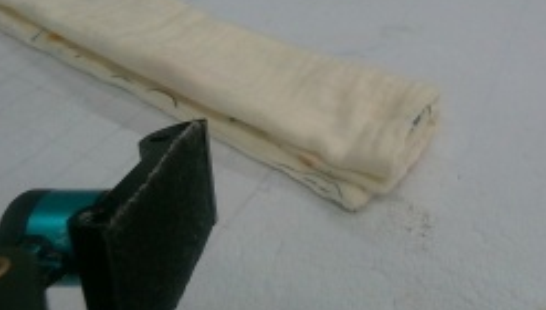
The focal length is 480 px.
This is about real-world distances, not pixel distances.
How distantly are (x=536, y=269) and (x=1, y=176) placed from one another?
22.6cm

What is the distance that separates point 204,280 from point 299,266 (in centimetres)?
3.5

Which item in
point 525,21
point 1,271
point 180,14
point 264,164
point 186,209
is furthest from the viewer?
point 525,21

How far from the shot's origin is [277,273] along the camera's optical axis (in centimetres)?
18.5

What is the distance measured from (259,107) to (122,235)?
152mm

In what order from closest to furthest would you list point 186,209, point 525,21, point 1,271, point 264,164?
point 1,271 < point 186,209 < point 264,164 < point 525,21

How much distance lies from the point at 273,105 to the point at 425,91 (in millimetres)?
74

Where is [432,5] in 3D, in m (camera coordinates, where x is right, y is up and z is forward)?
(0.114, 0.107, 0.326)

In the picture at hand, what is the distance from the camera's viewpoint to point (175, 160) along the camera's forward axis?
0.089 m

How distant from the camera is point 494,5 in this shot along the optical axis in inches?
12.82

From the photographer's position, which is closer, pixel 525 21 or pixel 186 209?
pixel 186 209

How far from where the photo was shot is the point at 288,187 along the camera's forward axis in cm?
21.4

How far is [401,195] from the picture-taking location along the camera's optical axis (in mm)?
208

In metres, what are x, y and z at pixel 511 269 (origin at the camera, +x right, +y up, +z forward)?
(0.094, -0.045, 0.180)

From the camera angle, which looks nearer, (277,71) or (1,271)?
(1,271)

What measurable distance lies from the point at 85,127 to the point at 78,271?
188mm

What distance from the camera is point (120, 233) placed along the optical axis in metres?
0.071

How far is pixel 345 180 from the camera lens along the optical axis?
0.207 m

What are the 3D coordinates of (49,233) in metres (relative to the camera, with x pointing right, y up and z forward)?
(-0.032, -0.011, 0.076)

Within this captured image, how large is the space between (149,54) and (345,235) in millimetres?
129

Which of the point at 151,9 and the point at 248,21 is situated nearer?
the point at 151,9

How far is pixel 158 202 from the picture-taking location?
3.23 inches

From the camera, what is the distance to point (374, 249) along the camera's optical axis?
0.190 meters
